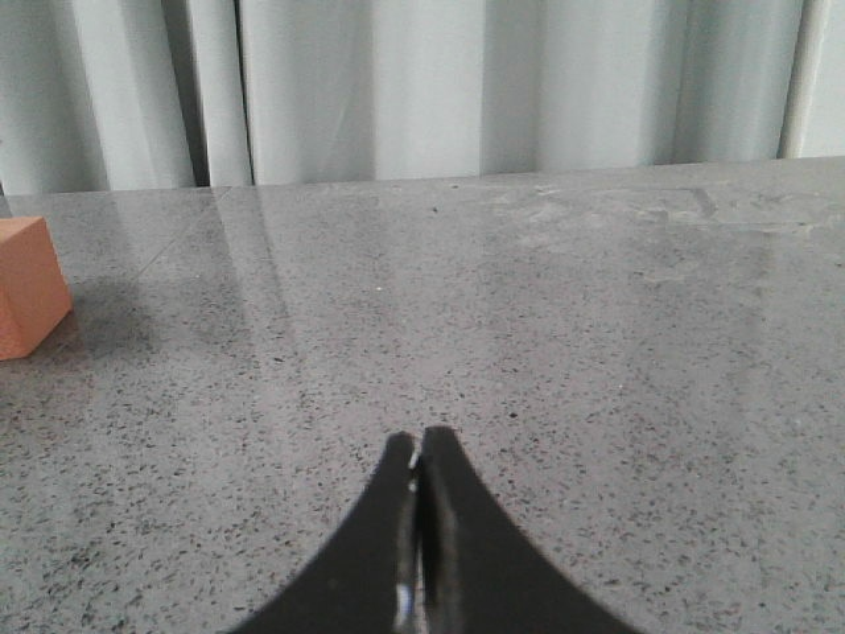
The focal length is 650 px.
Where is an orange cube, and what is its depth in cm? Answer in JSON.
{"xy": [33, 289], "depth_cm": 35.7}
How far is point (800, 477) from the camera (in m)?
0.235
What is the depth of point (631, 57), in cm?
61.3
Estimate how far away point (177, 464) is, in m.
0.259
